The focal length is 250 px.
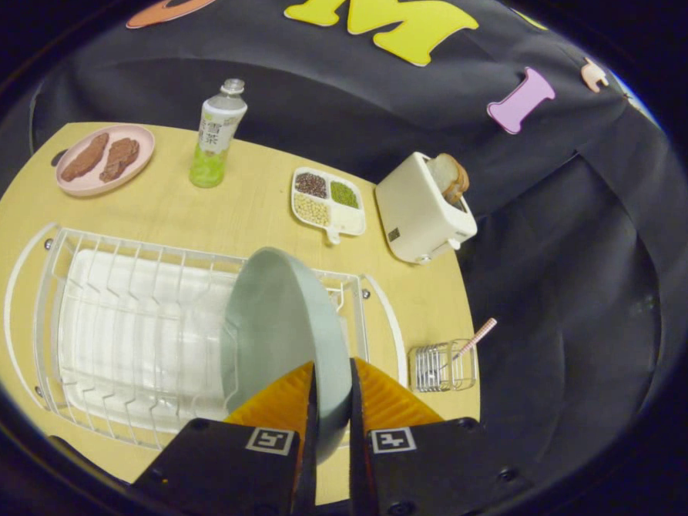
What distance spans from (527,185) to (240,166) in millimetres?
982

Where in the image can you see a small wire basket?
(444, 366)

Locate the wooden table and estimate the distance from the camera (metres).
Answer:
(236, 215), 0.383 metres

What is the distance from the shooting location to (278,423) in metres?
0.076

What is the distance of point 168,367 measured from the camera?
0.679 ft

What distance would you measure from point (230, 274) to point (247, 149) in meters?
0.356

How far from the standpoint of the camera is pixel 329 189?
0.520 meters

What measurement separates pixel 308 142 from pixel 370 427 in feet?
2.141

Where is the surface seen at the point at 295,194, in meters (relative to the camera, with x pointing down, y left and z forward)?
(-0.141, 0.092, 0.458)

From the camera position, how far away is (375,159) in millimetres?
643

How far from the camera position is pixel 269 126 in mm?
500

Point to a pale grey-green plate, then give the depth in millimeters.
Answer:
[278,322], 218 millimeters

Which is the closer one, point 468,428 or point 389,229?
point 468,428

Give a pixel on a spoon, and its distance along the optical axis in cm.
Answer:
(474, 338), 34.1 cm

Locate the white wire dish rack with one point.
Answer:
[127,329]

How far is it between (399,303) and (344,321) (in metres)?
0.144

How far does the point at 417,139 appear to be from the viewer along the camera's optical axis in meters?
0.584

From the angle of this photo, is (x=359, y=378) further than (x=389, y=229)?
No

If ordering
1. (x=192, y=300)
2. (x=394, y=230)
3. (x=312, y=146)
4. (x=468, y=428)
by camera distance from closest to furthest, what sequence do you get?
(x=468, y=428) < (x=192, y=300) < (x=394, y=230) < (x=312, y=146)

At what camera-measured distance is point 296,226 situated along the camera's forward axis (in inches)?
17.33

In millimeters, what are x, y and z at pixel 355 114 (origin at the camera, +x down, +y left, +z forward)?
(-397, -31, 501)

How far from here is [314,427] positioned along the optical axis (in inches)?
3.05
